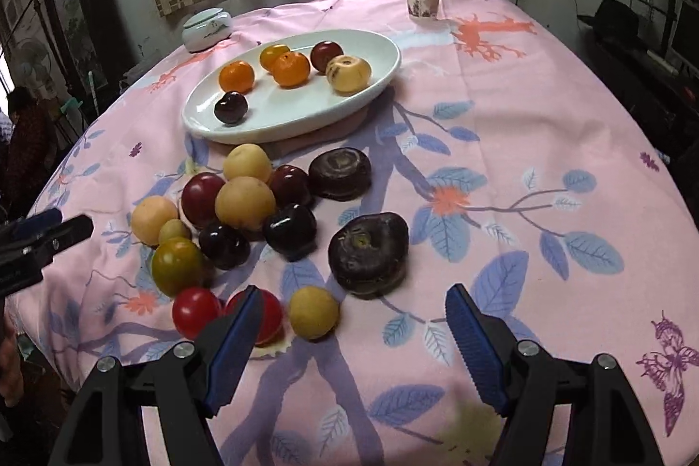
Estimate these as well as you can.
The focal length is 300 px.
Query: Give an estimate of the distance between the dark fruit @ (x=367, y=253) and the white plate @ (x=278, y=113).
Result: 203 millimetres.
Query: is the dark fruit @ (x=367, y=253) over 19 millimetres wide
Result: Yes.
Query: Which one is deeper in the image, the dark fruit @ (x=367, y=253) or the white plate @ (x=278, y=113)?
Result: The white plate.
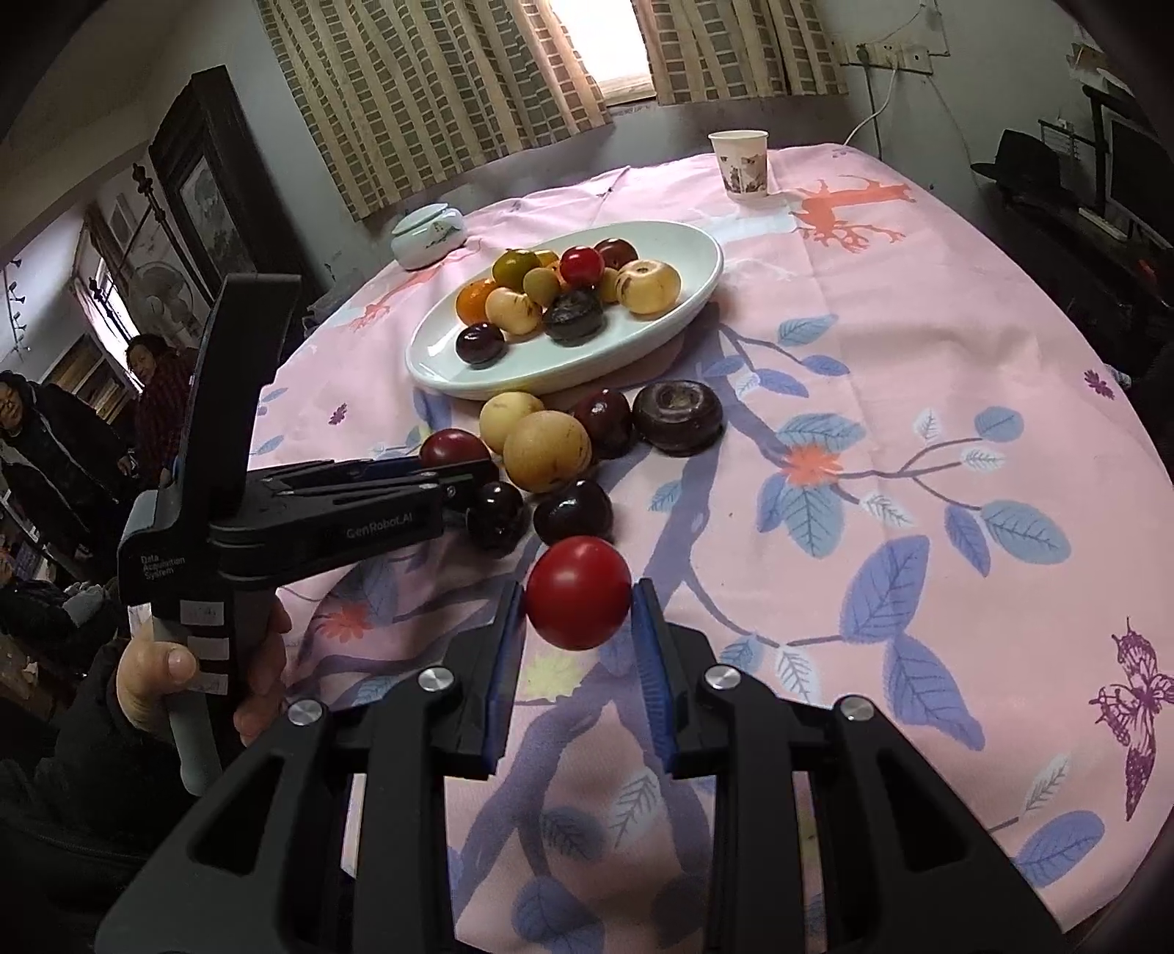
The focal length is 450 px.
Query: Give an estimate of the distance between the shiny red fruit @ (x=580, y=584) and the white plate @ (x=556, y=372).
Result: 151 millimetres.
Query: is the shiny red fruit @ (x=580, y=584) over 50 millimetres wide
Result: No.
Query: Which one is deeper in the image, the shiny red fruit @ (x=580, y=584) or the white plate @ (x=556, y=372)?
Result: The white plate.
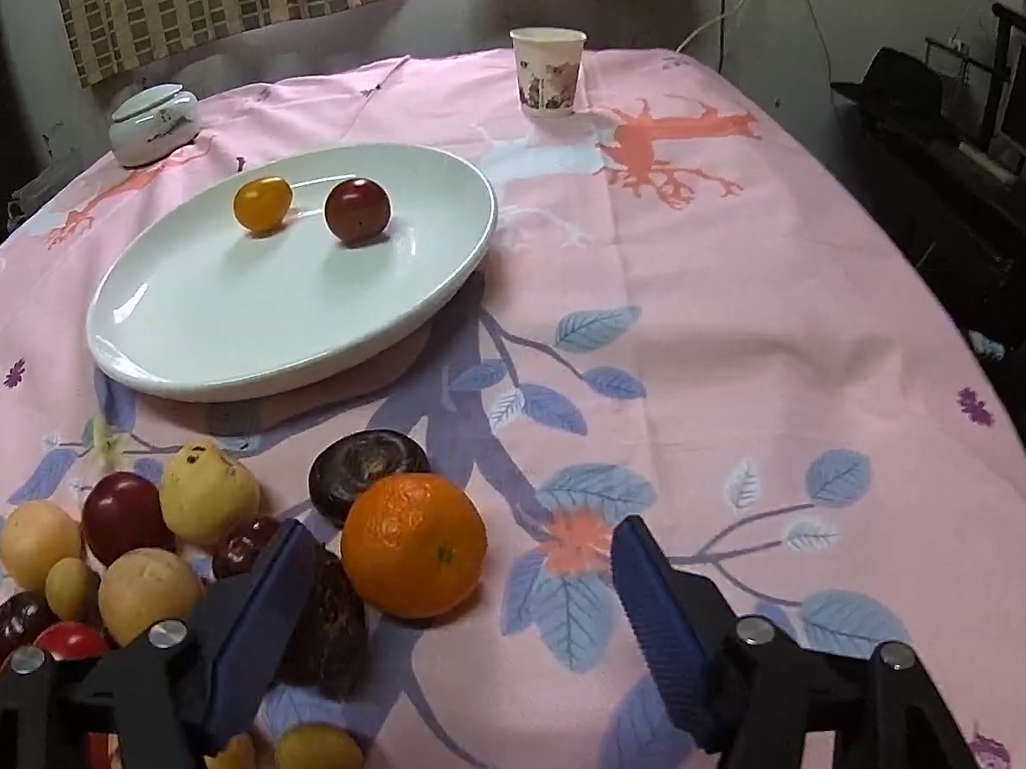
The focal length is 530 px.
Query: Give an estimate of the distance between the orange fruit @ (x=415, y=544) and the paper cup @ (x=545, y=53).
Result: 449 millimetres.
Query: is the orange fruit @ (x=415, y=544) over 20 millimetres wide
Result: Yes.
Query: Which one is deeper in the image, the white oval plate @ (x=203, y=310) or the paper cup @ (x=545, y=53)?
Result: The paper cup.
